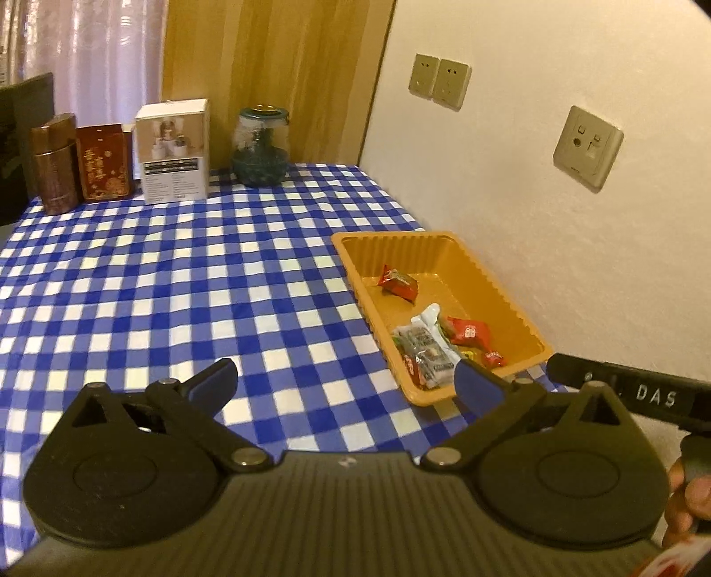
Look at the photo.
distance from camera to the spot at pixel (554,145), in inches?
Somewhere near 14 inches.

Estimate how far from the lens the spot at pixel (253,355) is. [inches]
Somewhere near 14 inches.

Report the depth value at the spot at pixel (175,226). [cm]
It's roughly 53 centimeters from the lens.

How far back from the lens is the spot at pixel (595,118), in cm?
Around 29 centimeters.

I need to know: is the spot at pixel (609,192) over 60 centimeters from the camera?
no

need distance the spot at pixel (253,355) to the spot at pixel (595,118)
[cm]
approx 51 centimeters

